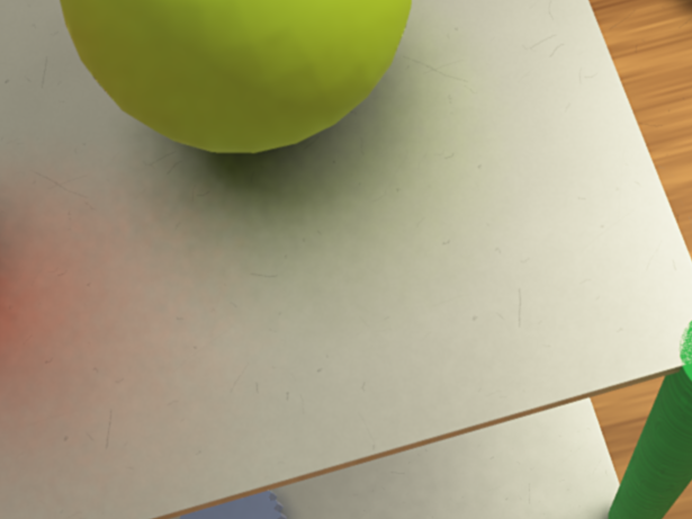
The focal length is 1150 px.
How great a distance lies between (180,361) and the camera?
27.9 cm

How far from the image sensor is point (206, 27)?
0.765 feet

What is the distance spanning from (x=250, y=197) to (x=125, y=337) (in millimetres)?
47

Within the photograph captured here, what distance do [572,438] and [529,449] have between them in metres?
0.021

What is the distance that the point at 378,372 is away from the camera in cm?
27.0

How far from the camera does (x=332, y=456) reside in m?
0.265

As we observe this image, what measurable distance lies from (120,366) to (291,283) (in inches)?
1.82

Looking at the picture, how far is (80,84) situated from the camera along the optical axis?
0.310 meters

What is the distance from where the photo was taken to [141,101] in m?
0.251

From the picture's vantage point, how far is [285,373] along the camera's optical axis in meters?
0.274

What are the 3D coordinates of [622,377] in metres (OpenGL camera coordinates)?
(0.063, -0.027, -0.261)

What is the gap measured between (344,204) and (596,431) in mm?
300

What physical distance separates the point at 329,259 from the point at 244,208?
0.026 m

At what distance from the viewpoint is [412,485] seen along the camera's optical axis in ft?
1.804

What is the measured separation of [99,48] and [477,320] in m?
0.105

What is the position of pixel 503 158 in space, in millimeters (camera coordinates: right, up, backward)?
(39, 25, -284)

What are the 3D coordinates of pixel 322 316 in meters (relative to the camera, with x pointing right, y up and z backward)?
(-0.006, -0.014, -0.277)

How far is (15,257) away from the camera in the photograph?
11.64 inches
